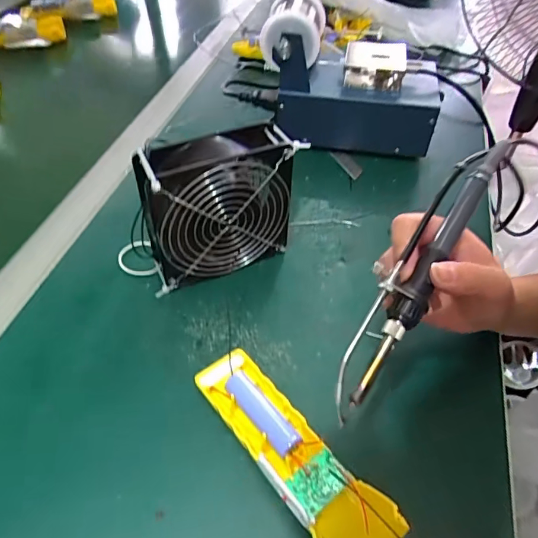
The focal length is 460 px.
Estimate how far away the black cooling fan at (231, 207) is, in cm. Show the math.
Opposite edges: (137, 185), (309, 147)
Real span across the line of sight ≈ 15.2 cm
Span in pixels = √((309 − 137)² + (185 − 147)²) = 176 px
Depth = focal length × real span / span in pixels = 460 × 15.2 / 176 = 39.7 cm
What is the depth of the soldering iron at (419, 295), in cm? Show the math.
Opposite edges: (498, 142), (341, 424)
Real span across the line of sight ≈ 20.0 cm
Span in pixels = √((498 − 341)² + (424 − 142)²) = 323 px
Depth = focal length × real span / span in pixels = 460 × 20.0 / 323 = 28.5 cm
